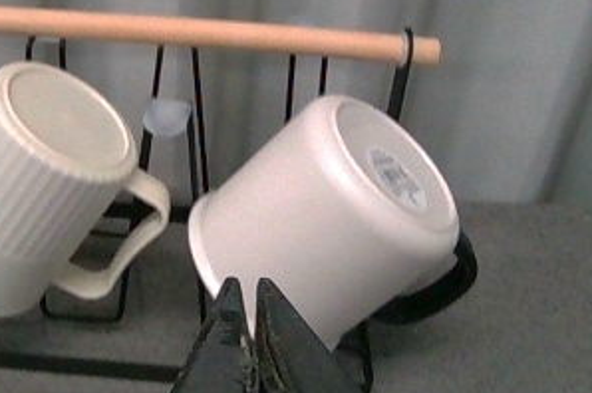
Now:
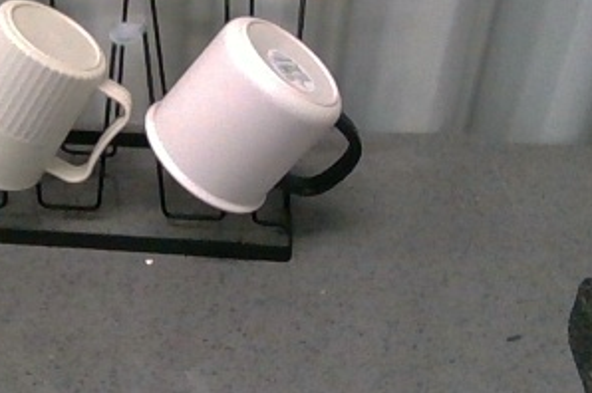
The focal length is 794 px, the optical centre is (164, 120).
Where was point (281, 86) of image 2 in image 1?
[384, 205]
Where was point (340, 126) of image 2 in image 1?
[457, 250]
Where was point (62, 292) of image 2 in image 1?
out of view
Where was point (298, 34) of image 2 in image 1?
[395, 112]
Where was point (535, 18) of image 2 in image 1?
out of view
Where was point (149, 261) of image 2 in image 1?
out of view
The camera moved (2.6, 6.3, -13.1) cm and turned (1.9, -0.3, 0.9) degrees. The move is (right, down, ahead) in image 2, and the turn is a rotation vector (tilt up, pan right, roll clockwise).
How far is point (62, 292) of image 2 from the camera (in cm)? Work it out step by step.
In image 1: out of view, so can't triangulate
Estimated depth ≈ 50.6 cm
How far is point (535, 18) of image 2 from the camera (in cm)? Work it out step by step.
In image 1: out of view, so can't triangulate
Estimated depth ≈ 66.8 cm
